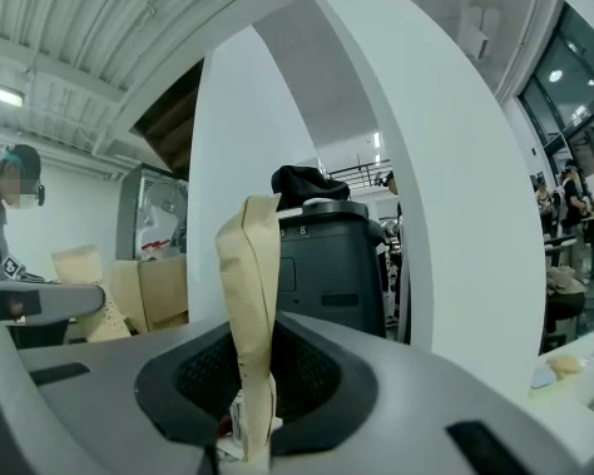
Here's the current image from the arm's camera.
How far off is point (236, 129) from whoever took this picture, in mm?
1070

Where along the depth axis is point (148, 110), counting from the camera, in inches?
52.1

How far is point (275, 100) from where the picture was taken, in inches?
71.7

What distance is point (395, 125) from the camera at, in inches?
11.7

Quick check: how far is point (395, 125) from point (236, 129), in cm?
108.6

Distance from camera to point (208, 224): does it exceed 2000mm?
No.

